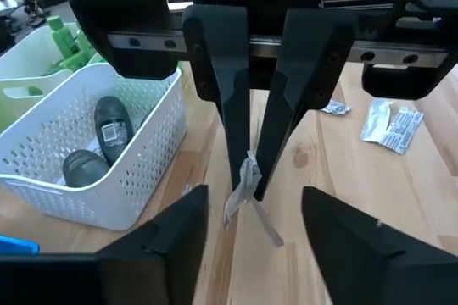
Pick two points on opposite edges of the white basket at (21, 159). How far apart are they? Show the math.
True size ≈ 16.2 cm
Opposite edges: (42, 99), (162, 173)
Size in the image = √((162 − 42)² + (173 − 99)²) = 141 px
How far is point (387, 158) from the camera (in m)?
0.312
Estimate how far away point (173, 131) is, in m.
0.336
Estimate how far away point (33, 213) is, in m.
0.311
